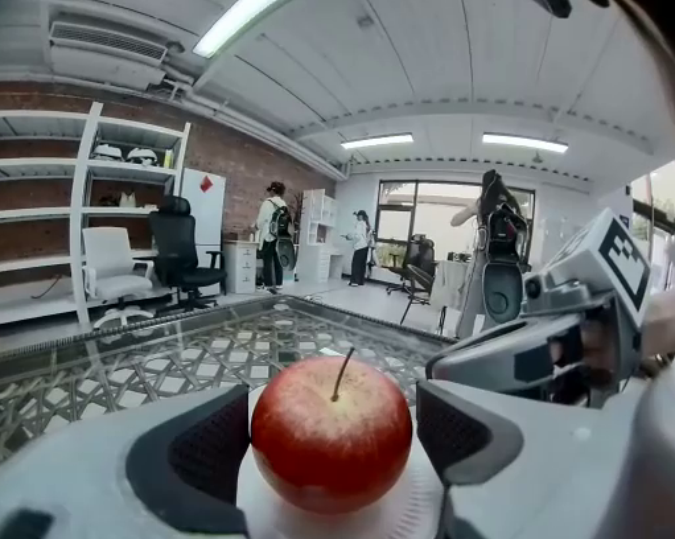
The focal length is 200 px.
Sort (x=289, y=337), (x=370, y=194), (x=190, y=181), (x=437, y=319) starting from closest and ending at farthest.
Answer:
(x=289, y=337) < (x=190, y=181) < (x=437, y=319) < (x=370, y=194)

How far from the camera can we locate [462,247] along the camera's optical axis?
13.504ft

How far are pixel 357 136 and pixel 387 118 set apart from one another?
1129mm

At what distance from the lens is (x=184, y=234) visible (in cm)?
173.5

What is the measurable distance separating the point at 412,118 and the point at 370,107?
654 millimetres

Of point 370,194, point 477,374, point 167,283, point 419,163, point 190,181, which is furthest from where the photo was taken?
point 370,194

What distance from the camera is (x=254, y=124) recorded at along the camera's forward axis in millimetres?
2590

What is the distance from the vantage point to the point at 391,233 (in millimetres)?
4955

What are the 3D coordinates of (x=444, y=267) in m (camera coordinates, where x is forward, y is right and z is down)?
(1.715, 0.984, -0.031)

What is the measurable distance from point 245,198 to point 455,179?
4.403 m

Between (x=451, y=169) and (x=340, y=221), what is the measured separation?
296.9 centimetres

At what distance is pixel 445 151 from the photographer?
345.5 cm

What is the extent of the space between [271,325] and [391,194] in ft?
16.994

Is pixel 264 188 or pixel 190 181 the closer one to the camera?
pixel 190 181

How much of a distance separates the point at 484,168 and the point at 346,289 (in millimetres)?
3831

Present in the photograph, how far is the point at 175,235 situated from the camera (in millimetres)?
1633

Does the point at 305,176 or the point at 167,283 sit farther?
the point at 305,176

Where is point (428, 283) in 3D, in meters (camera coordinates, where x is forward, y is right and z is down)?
(1.858, 0.896, 0.126)

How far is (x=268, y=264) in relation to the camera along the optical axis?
2915mm

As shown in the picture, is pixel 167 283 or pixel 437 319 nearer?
pixel 167 283

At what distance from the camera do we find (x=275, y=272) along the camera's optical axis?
297.8 cm

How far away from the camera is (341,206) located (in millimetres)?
5347

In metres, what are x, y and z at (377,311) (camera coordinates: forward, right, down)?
(2.735, 0.560, 0.583)
